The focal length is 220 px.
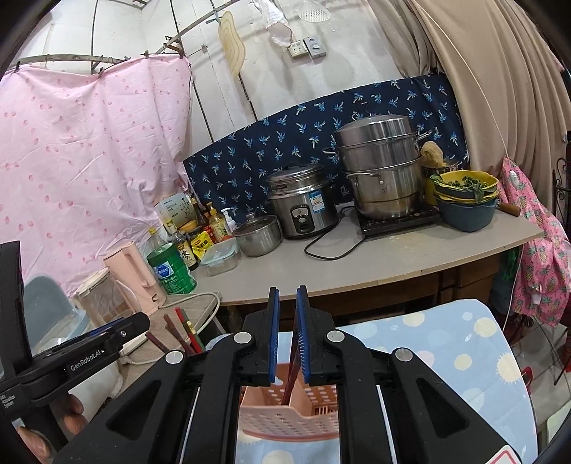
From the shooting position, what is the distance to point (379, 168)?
580 mm

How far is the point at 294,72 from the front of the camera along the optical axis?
88.9cm

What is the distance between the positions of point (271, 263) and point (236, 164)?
0.587 metres

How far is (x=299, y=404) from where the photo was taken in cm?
23.6

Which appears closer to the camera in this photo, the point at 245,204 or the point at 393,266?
the point at 393,266

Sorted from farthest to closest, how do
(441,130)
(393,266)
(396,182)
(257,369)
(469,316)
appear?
(441,130), (396,182), (393,266), (469,316), (257,369)

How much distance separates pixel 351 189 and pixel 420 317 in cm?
49.6

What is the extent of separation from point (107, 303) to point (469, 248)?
1037 mm

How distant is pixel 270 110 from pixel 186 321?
1071 mm

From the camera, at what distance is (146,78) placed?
715 mm

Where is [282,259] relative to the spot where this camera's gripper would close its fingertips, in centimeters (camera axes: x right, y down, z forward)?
(-1.8, 3.0, 63.6)

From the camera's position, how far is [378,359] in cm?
6.8

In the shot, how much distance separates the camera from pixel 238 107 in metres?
1.017

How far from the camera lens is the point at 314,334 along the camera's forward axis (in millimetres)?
81

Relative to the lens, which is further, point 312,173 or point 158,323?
point 312,173

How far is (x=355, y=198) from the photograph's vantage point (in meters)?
0.728

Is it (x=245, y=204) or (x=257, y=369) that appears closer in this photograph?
(x=257, y=369)

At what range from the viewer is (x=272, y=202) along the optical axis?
0.854m

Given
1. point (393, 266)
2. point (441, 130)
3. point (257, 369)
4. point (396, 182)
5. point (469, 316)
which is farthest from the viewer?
point (441, 130)

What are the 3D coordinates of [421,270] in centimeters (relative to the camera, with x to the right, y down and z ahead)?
(32.6, 7.3, 46.4)

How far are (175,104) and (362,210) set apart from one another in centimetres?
108.9

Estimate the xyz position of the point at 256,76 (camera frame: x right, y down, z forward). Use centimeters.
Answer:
(-15.9, -85.9, 92.7)

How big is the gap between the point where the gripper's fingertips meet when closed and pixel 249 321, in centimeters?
4.1

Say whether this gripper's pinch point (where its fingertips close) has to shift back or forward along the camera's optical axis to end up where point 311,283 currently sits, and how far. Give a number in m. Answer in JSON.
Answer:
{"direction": "forward", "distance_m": 0.447}

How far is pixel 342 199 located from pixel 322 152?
0.799 ft

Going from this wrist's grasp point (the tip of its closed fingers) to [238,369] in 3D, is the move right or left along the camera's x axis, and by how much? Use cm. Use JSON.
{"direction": "left", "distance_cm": 1.8}

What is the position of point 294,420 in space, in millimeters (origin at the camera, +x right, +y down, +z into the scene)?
(9, 215, 199)
